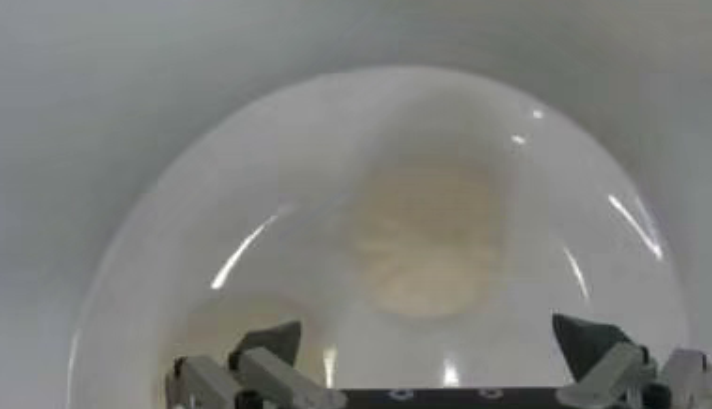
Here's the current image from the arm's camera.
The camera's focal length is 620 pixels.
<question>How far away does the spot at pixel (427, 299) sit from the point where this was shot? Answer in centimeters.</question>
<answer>Roughly 32.2 centimeters.</answer>
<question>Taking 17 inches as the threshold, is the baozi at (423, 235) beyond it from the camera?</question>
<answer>nope</answer>
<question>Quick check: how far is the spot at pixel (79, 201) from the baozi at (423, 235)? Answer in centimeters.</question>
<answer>About 16.6 centimeters, straight-line.</answer>
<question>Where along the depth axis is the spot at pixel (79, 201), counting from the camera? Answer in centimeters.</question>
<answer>It's about 29.9 centimeters away.</answer>
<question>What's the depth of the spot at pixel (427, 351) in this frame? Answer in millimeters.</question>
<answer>Estimated at 324 millimeters.</answer>
